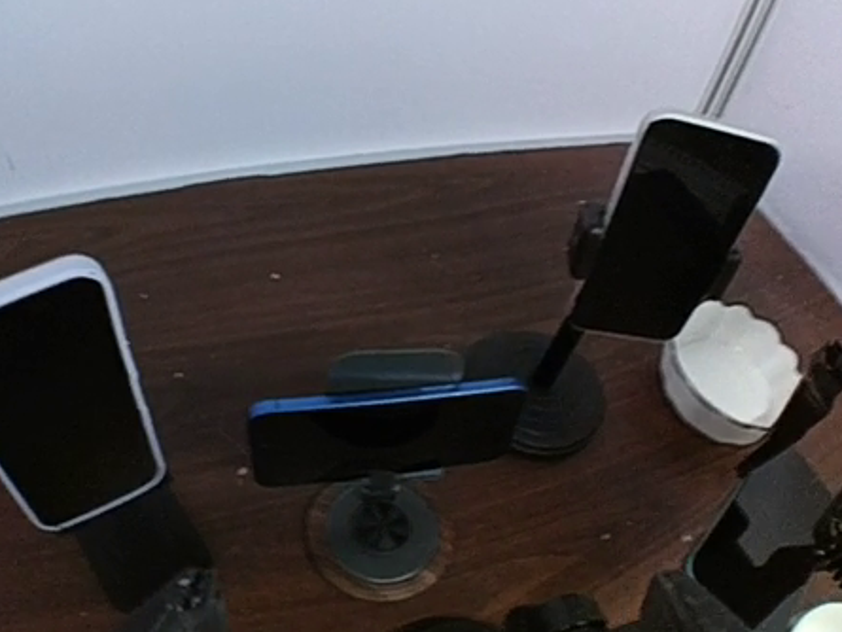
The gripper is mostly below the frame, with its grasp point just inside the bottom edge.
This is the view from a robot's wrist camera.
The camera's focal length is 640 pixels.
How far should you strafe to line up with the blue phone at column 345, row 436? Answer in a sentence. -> The side offset from the fingertips to the blue phone at column 345, row 436 works out to 4.5 cm to the left.
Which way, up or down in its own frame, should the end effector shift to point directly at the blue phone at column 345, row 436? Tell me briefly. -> The gripper should go down.
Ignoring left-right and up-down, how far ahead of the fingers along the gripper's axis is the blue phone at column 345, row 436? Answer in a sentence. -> Along the gripper's pointing direction, the blue phone at column 345, row 436 lies ahead of the fingertips by 19.3 cm.
